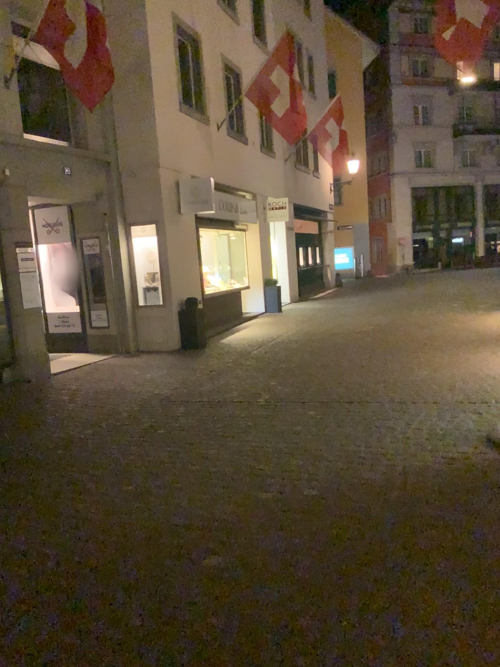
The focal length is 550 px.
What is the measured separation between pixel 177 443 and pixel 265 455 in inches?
37.0

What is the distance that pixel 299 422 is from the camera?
4.89 metres

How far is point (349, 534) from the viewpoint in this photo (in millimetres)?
2877

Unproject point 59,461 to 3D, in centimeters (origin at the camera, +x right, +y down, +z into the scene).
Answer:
(-159, 113, 464)

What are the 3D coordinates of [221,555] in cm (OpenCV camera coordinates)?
(-14, 118, 284)

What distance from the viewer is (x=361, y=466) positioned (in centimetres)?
374

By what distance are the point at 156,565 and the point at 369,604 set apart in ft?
3.64

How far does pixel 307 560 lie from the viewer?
2.69 meters

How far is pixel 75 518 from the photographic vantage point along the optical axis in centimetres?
351

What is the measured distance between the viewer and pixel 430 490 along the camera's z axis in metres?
3.26

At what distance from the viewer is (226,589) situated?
2547mm

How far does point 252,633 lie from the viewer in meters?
2.22

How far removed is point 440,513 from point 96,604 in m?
1.81

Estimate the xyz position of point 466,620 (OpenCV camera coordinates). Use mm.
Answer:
(837, 1131, 2129)

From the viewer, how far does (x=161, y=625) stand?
2.35 meters
